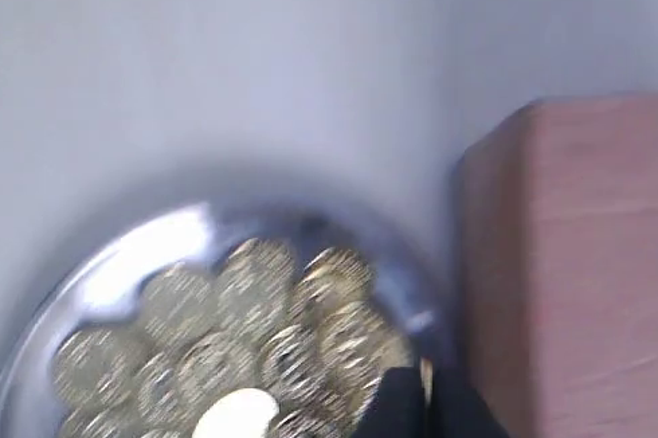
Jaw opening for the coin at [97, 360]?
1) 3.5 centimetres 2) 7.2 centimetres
1) 3.5 centimetres
